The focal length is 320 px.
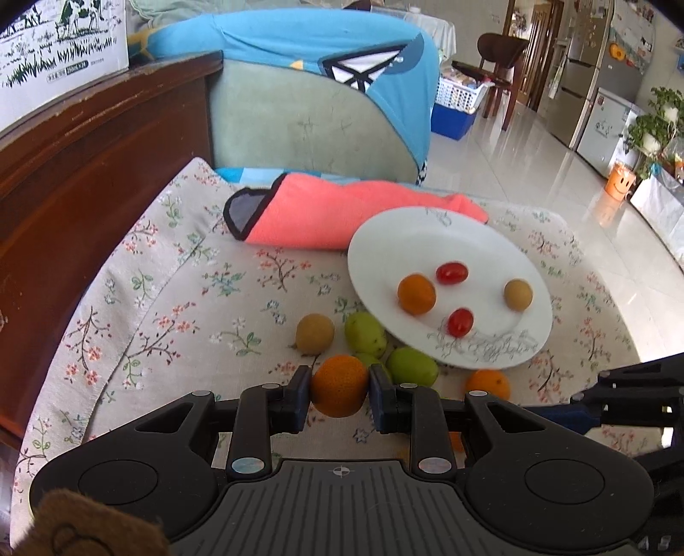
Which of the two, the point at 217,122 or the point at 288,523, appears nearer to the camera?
the point at 288,523

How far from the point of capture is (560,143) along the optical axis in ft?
7.480

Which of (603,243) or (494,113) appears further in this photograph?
(494,113)

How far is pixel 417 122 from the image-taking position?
377mm

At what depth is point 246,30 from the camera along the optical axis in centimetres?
29.7

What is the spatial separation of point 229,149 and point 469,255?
0.371 m

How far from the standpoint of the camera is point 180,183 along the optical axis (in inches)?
12.41

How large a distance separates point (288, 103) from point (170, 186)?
0.196 meters

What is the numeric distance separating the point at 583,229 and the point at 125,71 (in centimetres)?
165.1

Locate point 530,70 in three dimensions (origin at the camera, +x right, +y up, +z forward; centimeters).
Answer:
(268.2, 323.1, 311.5)

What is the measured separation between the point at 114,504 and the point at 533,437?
92 millimetres

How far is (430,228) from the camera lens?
33.3cm

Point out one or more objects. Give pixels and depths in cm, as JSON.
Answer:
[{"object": "pink cloth", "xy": [342, 218], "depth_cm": 31.1}, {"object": "dark wooden cabinet", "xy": [86, 171], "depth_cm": 18.3}, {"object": "white plate", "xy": [428, 240], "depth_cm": 32.2}, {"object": "brown fruit", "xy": [517, 294], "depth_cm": 25.8}]

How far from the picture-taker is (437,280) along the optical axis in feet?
0.936

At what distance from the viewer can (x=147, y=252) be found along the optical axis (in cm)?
25.4

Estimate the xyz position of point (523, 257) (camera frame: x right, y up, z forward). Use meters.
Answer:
(0.200, 0.043, 0.312)

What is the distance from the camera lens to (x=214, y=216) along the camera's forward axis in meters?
0.338

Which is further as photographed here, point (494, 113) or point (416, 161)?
point (494, 113)
